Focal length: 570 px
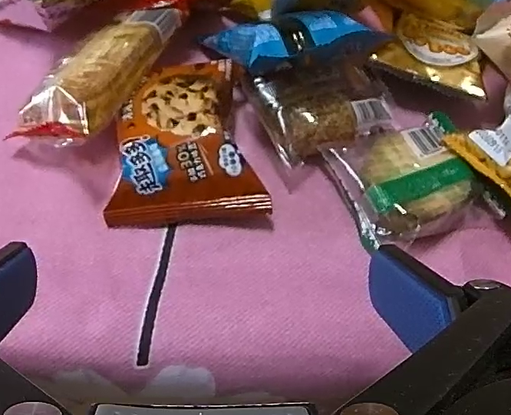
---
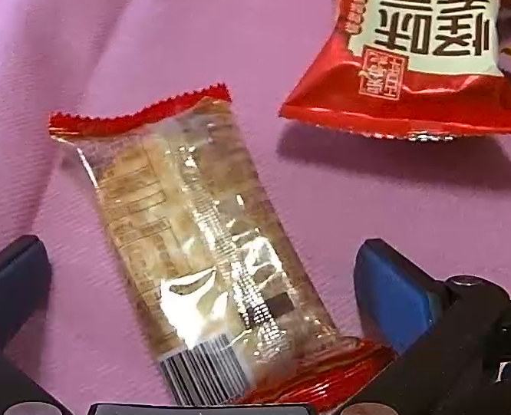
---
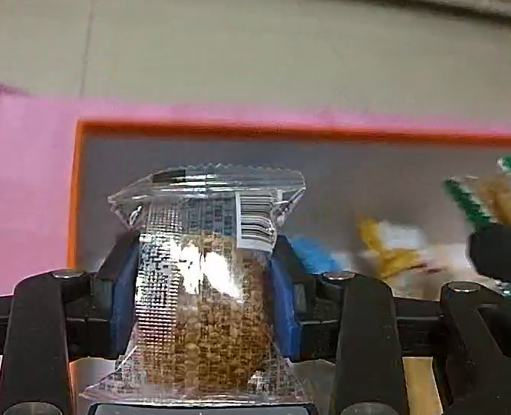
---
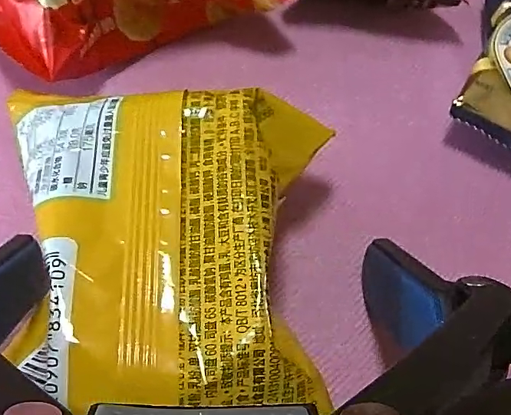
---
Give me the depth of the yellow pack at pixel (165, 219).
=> 12.3 cm
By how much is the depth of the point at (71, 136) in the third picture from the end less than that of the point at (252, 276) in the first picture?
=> 6.6 cm
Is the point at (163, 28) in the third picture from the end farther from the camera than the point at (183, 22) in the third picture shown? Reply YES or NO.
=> NO
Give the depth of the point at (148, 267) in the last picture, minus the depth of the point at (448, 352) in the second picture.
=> 3.6 cm
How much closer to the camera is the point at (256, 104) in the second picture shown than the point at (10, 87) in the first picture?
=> 8.9 cm
